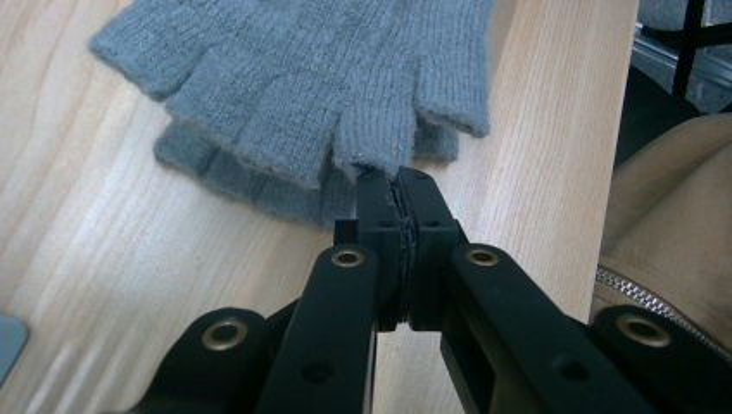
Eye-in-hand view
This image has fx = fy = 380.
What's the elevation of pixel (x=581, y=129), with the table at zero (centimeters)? 0.0 centimetres
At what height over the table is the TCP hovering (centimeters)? 4.5 centimetres
